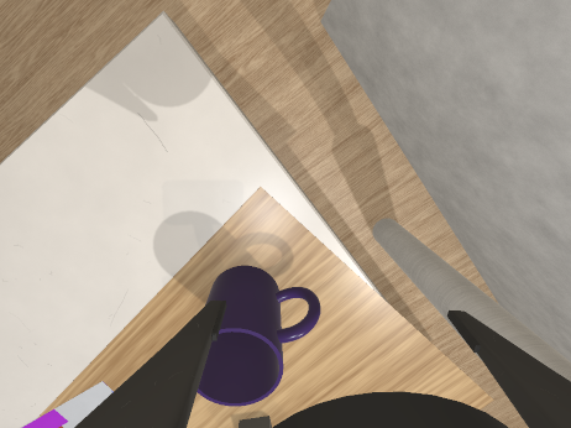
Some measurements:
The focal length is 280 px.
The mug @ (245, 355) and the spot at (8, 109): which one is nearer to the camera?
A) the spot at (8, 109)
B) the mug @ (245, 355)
B) the mug @ (245, 355)
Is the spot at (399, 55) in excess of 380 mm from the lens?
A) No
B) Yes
B) Yes
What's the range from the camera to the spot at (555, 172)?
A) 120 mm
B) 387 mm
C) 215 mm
B) 387 mm
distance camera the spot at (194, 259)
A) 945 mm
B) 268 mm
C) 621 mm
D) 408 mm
B) 268 mm
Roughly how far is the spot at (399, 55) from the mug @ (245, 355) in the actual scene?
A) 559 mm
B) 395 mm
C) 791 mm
A) 559 mm
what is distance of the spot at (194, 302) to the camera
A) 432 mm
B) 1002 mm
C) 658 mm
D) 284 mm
D) 284 mm
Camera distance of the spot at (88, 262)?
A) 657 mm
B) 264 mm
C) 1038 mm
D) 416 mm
B) 264 mm
